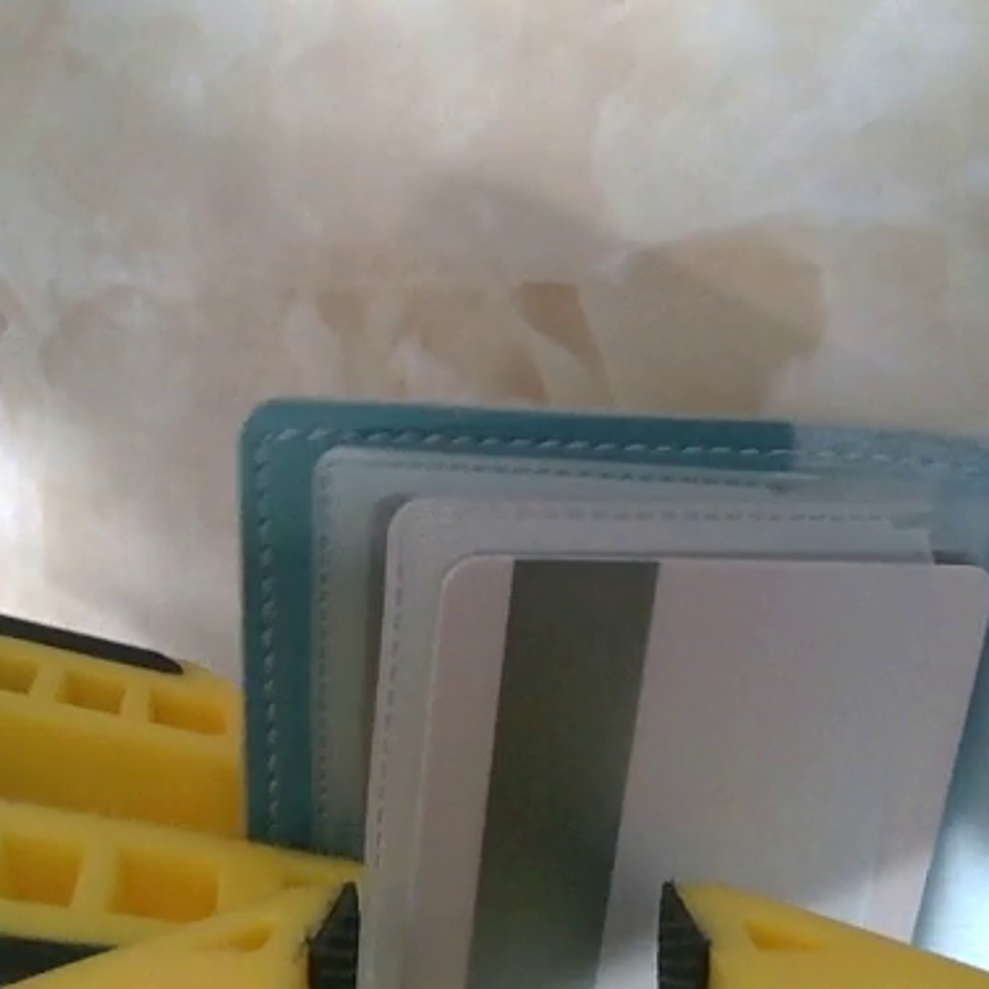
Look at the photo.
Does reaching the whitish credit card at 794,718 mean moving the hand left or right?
Right.
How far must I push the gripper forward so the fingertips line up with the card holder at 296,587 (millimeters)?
25 millimeters.
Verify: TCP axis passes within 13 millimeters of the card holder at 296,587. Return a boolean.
False
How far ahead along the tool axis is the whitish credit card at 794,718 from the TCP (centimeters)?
1.2 centimeters.
